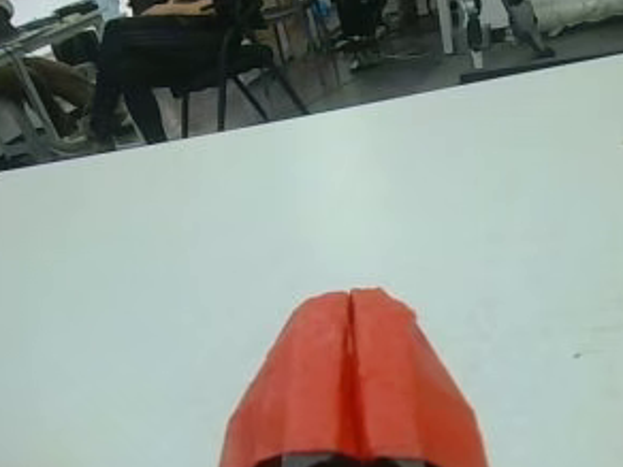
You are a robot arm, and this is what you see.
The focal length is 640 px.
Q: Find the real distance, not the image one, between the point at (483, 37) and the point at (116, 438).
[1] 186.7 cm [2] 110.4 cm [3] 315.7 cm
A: 3
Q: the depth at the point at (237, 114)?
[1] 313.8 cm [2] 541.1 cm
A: 1
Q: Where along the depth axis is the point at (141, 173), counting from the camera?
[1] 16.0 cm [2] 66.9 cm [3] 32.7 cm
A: 2
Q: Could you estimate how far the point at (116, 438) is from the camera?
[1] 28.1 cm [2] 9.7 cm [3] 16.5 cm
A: 1
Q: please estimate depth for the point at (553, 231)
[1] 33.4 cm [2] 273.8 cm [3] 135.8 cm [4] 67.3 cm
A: 1
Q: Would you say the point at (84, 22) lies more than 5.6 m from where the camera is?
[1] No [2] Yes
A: 1
